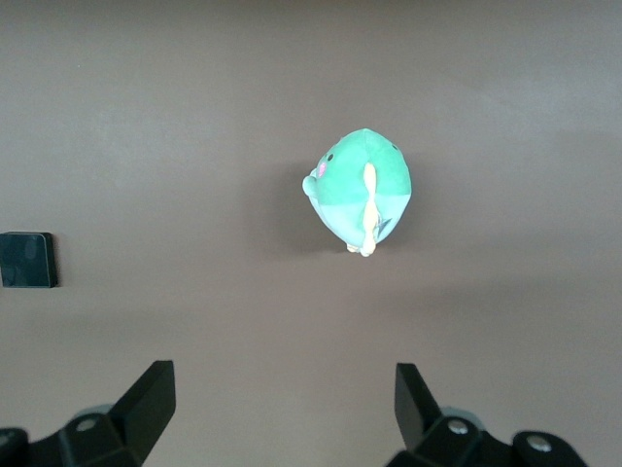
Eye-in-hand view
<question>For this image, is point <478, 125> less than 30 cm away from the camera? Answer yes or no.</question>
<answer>No</answer>
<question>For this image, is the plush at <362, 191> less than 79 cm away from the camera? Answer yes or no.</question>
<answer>Yes</answer>
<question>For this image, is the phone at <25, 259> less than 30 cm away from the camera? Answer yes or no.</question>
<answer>No</answer>
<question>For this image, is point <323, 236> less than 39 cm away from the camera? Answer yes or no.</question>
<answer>No</answer>
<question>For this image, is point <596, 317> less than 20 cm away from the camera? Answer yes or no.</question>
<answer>No</answer>
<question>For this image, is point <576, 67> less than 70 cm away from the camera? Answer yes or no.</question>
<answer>Yes</answer>
